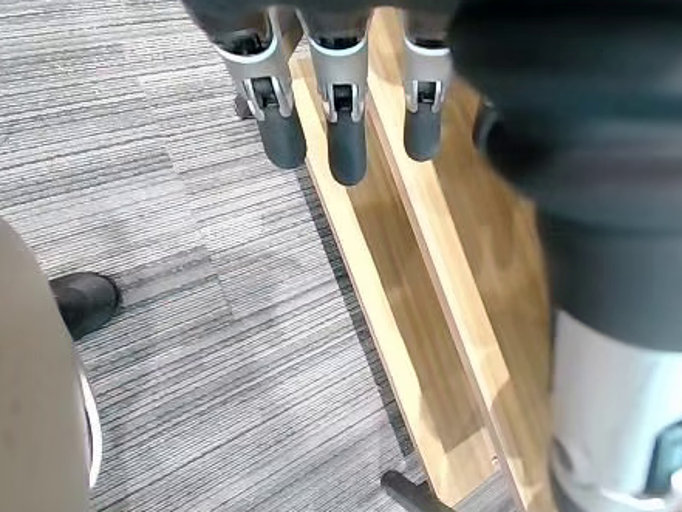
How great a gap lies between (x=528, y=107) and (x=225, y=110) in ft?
1.843

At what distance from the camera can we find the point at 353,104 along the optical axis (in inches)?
5.79

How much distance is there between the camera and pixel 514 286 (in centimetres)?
34.5

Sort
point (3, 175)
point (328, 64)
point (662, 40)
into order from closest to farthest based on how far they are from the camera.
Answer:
1. point (662, 40)
2. point (328, 64)
3. point (3, 175)

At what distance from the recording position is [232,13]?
8.7 centimetres

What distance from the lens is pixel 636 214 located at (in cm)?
4.9

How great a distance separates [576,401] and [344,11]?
0.241ft

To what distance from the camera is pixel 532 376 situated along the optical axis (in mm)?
345

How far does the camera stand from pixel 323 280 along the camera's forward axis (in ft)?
1.949

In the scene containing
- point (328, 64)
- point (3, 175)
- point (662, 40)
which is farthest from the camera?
point (3, 175)

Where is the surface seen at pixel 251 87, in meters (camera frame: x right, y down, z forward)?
(-0.026, -0.050, 0.136)

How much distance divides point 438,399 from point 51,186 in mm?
471

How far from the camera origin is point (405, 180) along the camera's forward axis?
32.6 cm

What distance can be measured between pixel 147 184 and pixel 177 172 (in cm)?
3.4

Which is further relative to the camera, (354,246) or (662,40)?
(354,246)

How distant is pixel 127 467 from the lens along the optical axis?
0.501 m

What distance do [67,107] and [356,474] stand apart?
21.13 inches

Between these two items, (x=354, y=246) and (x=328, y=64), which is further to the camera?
(x=354, y=246)

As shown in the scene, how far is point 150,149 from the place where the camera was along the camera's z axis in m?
0.530

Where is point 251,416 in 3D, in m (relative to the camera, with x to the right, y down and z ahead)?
(-0.102, 0.184, 0.550)

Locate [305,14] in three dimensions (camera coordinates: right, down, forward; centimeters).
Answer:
(-0.6, -4.4, 8.3)

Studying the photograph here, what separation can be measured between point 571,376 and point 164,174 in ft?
1.749
